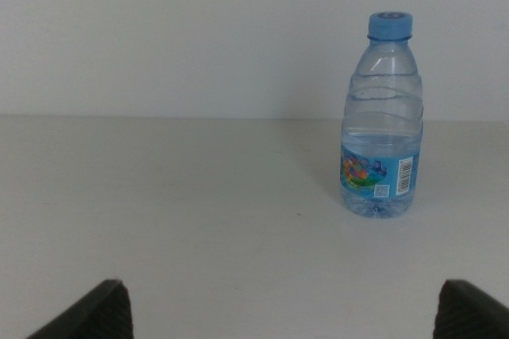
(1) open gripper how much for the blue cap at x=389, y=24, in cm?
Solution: 3 centimeters
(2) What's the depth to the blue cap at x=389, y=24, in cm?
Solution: 37 centimeters
